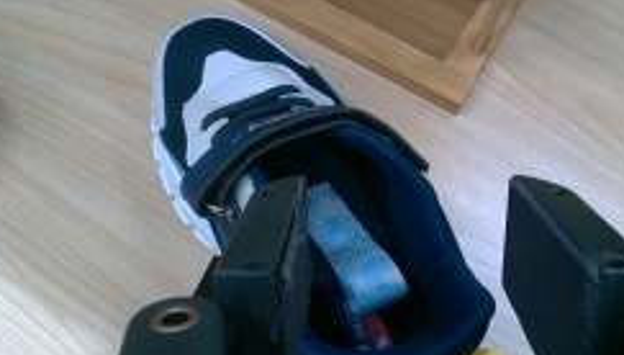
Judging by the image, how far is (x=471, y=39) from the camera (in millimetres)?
307

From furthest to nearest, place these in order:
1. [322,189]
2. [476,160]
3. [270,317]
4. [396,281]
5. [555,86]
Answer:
[555,86] > [476,160] > [322,189] > [396,281] > [270,317]

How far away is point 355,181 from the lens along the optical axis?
0.751 ft

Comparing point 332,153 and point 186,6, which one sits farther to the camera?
point 186,6

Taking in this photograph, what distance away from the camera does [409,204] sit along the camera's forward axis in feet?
0.633

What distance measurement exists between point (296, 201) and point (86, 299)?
0.621 ft

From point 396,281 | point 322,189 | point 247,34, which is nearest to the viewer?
point 396,281

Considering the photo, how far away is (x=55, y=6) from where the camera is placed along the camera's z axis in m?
0.325

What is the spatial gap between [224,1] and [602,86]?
22.3 cm

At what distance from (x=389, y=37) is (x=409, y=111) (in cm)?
4.4

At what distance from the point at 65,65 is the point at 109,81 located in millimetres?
25

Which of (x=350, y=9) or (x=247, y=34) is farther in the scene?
(x=350, y=9)

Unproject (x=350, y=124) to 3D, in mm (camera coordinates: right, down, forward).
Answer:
(13, -18, 188)

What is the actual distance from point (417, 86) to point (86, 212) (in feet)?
0.581

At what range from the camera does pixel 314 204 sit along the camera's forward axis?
0.704 ft

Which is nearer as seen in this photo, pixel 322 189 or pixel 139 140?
pixel 322 189

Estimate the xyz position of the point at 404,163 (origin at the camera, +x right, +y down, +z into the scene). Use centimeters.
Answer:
(3.1, -0.5, 18.3)

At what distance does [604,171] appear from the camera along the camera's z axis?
0.284m

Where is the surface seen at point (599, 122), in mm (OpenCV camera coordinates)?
(160, -31, 297)

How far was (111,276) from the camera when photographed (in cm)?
25.9

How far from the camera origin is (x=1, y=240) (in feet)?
0.873

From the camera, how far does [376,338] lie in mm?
203

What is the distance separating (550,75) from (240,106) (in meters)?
0.187
